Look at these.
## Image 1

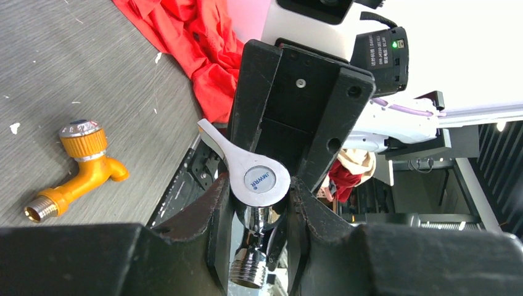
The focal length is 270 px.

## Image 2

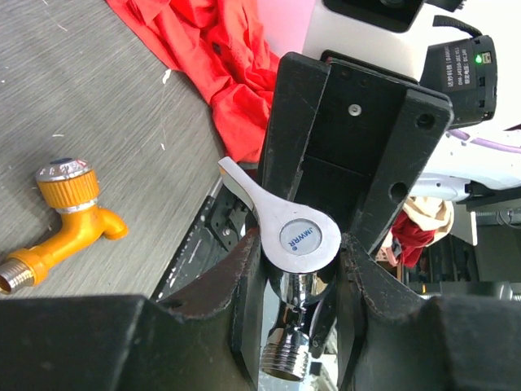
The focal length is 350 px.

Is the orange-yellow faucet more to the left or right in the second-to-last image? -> left
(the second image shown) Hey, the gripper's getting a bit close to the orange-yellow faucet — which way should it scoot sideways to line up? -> left
